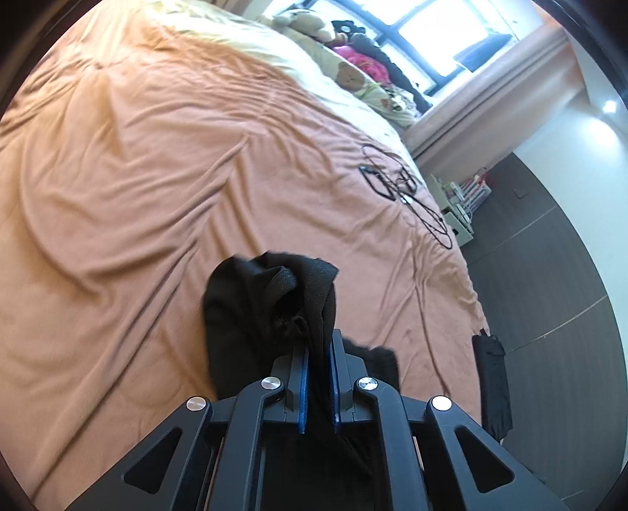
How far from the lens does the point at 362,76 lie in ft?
3.433

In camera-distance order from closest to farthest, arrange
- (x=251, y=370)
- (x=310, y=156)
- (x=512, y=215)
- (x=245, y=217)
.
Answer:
(x=251, y=370)
(x=245, y=217)
(x=310, y=156)
(x=512, y=215)

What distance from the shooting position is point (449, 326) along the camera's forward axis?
0.448 metres

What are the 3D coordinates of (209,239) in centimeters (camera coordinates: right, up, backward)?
(-10.5, 3.3, -22.4)

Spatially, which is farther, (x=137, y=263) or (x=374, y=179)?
(x=374, y=179)

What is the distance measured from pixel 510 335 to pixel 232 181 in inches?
62.22

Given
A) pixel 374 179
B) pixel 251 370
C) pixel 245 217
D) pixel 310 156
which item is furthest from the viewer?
pixel 374 179

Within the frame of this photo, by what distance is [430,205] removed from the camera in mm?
708

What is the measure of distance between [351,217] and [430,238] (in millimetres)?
260

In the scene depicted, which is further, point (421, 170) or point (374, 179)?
point (421, 170)

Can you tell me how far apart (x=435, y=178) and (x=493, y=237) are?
0.587 metres

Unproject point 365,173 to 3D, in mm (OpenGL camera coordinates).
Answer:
(117, 228, -516)

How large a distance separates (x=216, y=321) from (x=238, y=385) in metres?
0.050

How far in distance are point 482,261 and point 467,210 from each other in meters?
0.374

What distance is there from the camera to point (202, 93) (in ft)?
1.011

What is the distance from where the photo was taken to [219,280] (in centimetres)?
17.5

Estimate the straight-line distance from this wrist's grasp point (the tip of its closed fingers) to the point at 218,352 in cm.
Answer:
7.6

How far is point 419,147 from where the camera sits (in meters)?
1.301

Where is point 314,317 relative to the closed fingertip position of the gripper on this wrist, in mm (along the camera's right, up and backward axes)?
(0, 15, 21)

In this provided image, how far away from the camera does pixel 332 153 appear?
46.3 cm

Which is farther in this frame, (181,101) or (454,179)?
(454,179)

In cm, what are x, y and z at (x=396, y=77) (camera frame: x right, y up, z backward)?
(54.2, 129.6, -115.0)

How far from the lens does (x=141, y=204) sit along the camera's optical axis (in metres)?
0.186

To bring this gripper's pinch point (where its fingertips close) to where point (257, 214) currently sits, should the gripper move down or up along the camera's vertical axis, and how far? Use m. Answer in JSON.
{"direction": "up", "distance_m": 0.104}

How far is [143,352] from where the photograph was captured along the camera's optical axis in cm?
13.8

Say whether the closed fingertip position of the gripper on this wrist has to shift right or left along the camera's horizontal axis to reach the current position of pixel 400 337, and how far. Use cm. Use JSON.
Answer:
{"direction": "right", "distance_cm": 12.5}

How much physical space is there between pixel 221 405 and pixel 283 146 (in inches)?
15.04
